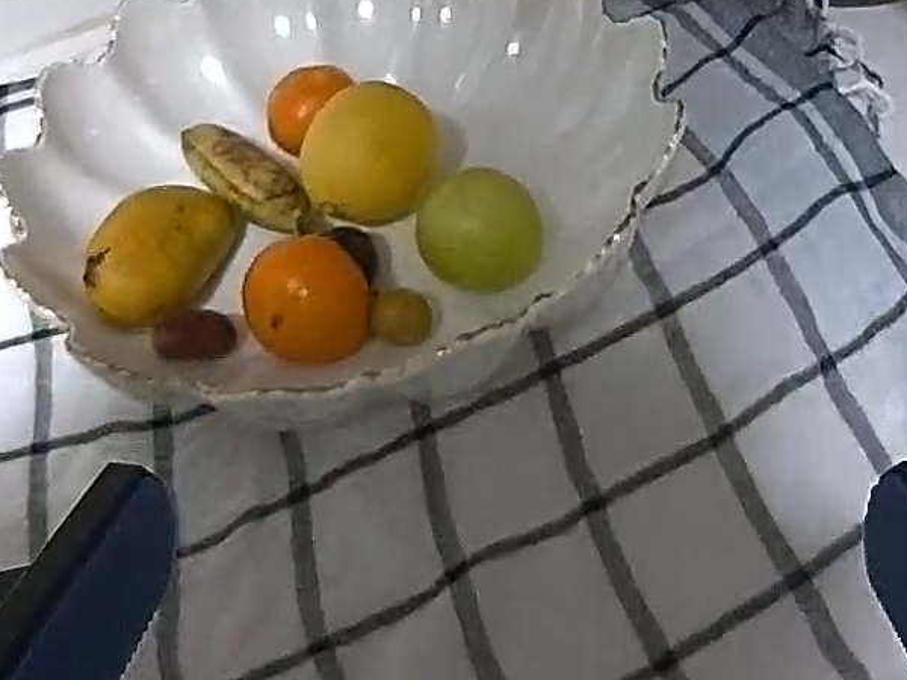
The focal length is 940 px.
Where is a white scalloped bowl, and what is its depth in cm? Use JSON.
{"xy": [551, 92], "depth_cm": 42.9}
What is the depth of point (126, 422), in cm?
34.0
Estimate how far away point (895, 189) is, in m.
0.40
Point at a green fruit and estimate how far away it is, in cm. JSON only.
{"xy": [475, 228], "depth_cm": 34.6}
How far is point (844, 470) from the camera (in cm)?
31.0
